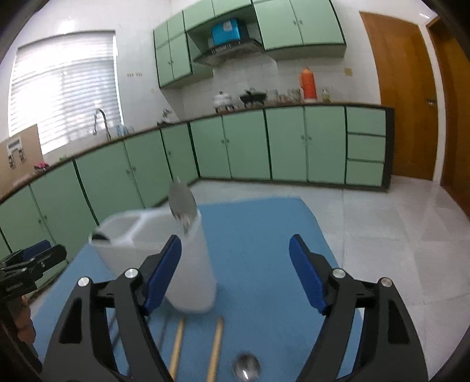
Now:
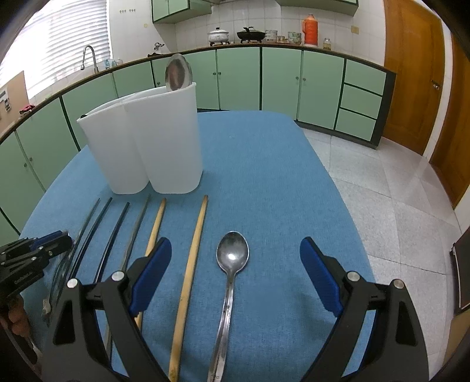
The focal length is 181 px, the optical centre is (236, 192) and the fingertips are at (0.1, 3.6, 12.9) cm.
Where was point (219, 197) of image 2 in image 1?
[234, 316]
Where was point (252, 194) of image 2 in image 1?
[263, 313]
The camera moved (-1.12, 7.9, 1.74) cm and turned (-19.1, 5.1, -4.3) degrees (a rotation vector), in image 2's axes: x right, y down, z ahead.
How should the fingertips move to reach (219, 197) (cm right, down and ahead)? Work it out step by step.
In image 1: (234, 316)
Lens distortion: too large to triangulate
Depth ≈ 20.9 cm
Right of the camera = (x - centre x) × depth / focal length = (219 - 236) × 20.9 / 181 = -2.0 cm
Down from the camera = (y - centre y) × depth / focal length = (197 - 192) × 20.9 / 181 = 0.6 cm
From the fingertips = (right, down, depth) - fingertips = (-2.0, 0.6, 20.9) - (0.1, 3.6, 12.9) = (-2.1, -3.0, 8.0) cm
Is that point where the fingertips would close? no
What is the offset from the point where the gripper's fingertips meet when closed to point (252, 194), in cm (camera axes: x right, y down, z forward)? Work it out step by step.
In image 1: (263, 313)
Lens distortion: too large to triangulate
Depth ≈ 21.1 cm
Right of the camera = (x - centre x) × depth / focal length = (252 - 236) × 21.1 / 181 = 1.9 cm
Down from the camera = (y - centre y) × depth / focal length = (194 - 192) × 21.1 / 181 = 0.2 cm
From the fingertips = (right, down, depth) - fingertips = (1.9, 0.2, 21.1) - (0.1, 3.6, 12.9) = (1.8, -3.4, 8.2) cm
Is that point where the fingertips would close? no
